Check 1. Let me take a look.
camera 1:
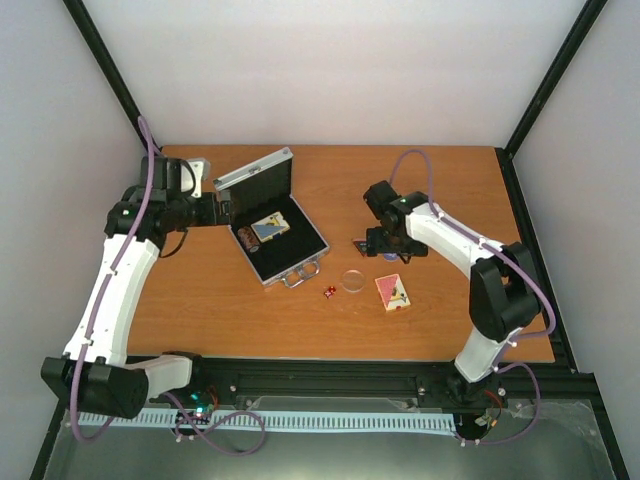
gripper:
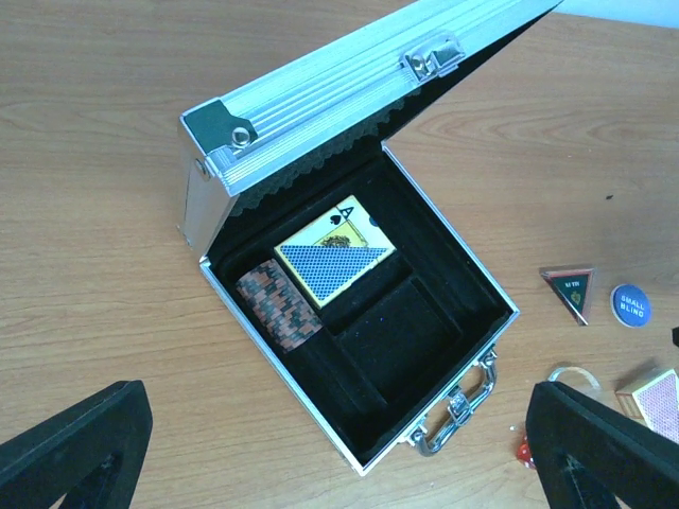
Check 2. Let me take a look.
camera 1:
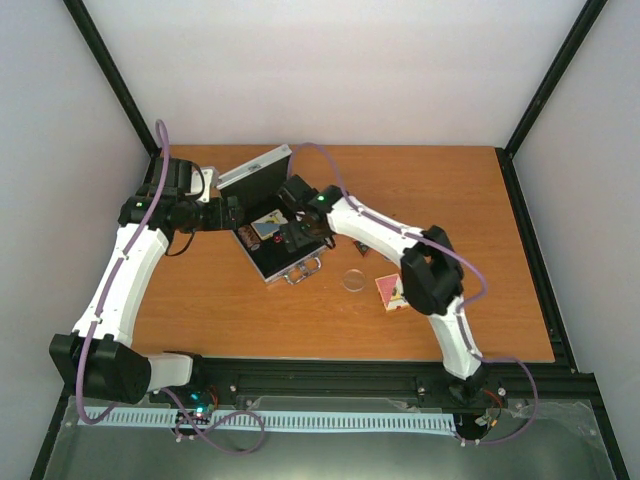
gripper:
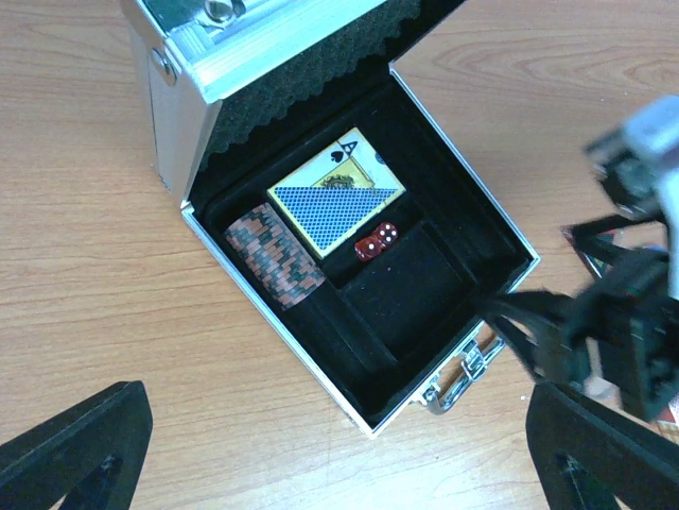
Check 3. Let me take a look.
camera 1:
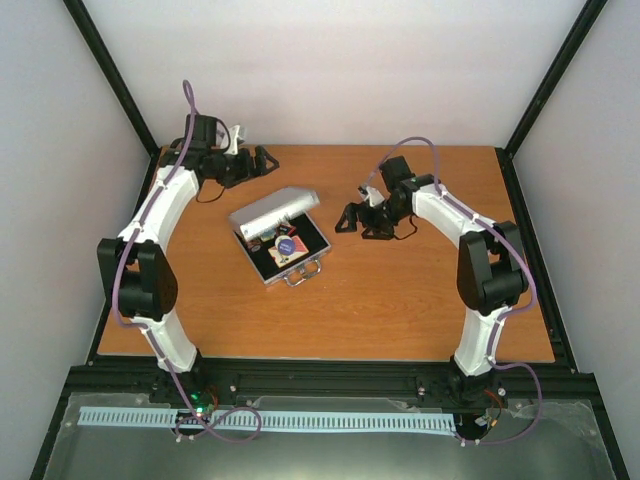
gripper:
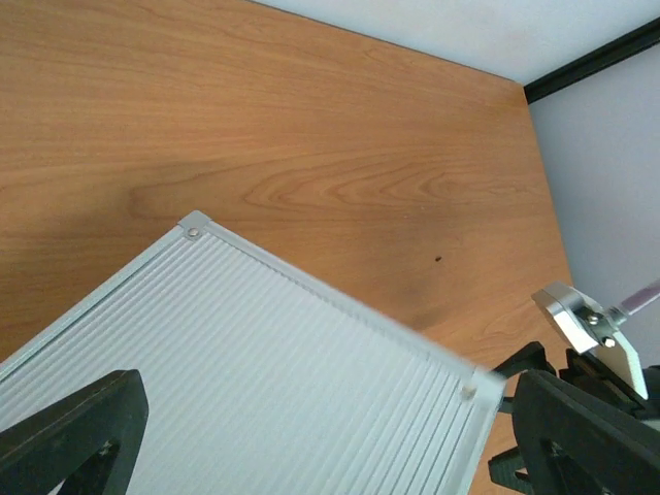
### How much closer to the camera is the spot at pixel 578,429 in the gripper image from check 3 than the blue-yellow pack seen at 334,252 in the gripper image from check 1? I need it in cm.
29.3 cm

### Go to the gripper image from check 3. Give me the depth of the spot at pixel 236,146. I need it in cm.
35.2 cm

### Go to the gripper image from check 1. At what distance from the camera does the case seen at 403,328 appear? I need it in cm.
36.8 cm

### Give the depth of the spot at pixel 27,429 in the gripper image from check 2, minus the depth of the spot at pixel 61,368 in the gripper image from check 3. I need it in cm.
9.1 cm

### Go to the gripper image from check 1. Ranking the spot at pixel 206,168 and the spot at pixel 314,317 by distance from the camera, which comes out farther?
The spot at pixel 314,317

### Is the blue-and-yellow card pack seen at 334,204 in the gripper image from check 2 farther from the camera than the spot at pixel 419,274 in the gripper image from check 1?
No

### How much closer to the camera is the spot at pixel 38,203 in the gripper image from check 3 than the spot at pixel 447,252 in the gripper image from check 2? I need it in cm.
8.5 cm

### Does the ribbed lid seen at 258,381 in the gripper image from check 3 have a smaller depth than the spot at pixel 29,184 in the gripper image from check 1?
Yes

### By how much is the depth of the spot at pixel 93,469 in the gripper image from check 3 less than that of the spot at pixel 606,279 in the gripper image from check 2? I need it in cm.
10.7 cm

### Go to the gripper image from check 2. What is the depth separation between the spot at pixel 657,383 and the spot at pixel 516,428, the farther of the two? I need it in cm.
17.1 cm

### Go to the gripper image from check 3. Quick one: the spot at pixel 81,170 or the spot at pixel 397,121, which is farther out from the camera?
The spot at pixel 397,121

